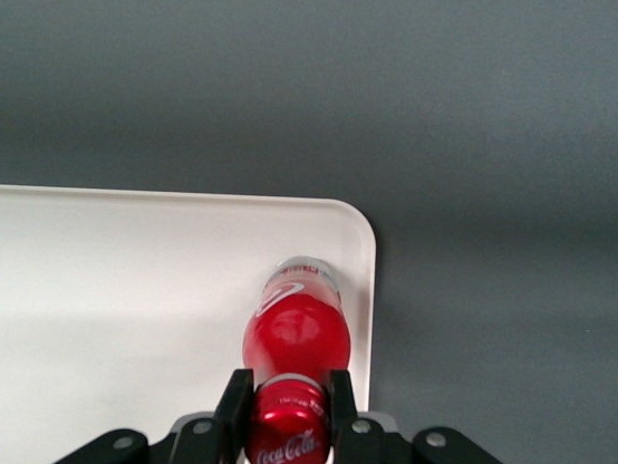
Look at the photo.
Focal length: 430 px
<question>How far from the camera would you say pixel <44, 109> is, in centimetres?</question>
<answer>Approx. 32.9 centimetres</answer>
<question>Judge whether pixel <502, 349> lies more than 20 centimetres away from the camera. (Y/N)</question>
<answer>Y</answer>
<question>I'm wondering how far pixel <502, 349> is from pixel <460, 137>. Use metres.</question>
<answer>Approx. 0.159 metres</answer>
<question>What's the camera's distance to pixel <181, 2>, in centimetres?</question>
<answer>Approx. 33.3 centimetres</answer>
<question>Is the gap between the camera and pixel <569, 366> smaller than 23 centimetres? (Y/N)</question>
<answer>N</answer>
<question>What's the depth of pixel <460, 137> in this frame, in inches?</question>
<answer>Approx. 12.6 inches</answer>
